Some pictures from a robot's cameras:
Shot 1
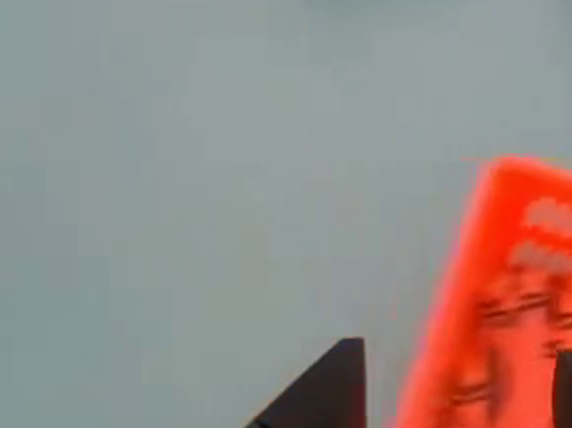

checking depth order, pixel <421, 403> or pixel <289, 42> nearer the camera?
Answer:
pixel <421, 403>
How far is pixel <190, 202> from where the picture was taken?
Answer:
11.3 in
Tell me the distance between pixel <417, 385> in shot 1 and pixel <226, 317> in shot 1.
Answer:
3.8 in
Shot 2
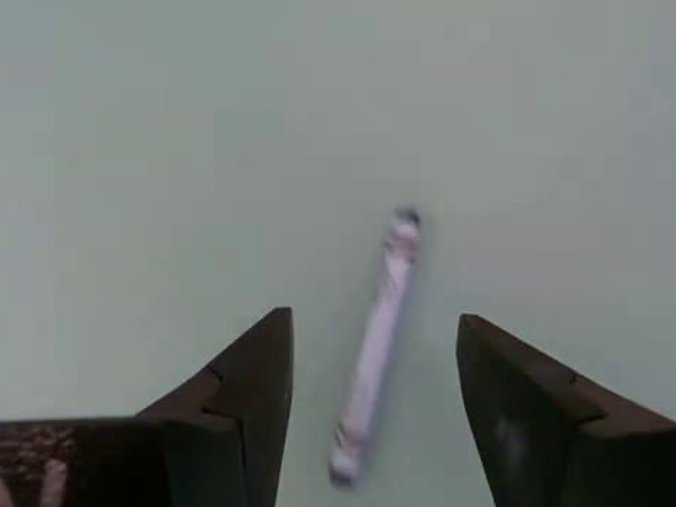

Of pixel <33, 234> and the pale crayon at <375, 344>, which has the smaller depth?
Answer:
the pale crayon at <375, 344>
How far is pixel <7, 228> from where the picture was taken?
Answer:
7.2 in
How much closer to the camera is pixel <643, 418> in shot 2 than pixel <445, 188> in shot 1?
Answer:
8.2 in
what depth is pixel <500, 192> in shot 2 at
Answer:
6.0 in
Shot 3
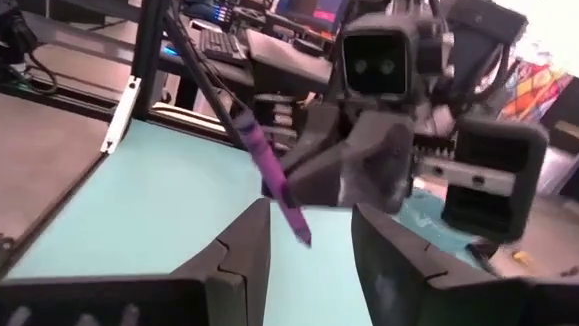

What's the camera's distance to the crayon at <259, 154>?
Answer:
5.3 in
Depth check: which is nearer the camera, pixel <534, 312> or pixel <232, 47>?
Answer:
pixel <534, 312>
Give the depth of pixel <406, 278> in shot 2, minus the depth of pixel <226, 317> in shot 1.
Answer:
-4.1 in
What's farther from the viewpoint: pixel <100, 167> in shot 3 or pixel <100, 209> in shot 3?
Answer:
pixel <100, 167> in shot 3
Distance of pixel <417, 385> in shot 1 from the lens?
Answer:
7.2 in
